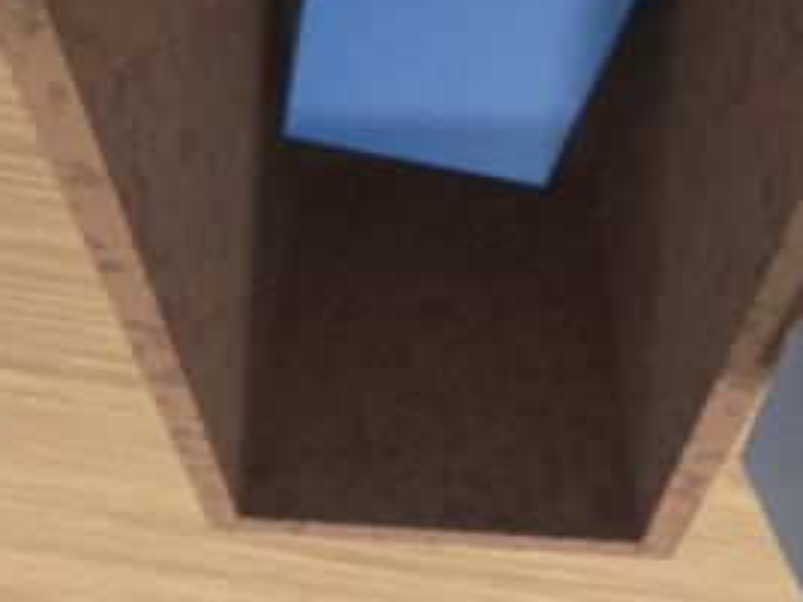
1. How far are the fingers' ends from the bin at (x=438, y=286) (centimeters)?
7.9 centimeters
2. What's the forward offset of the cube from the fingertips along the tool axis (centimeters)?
4.7 centimeters
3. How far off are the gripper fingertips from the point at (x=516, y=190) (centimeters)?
10.3 centimeters
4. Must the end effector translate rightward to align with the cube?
Yes
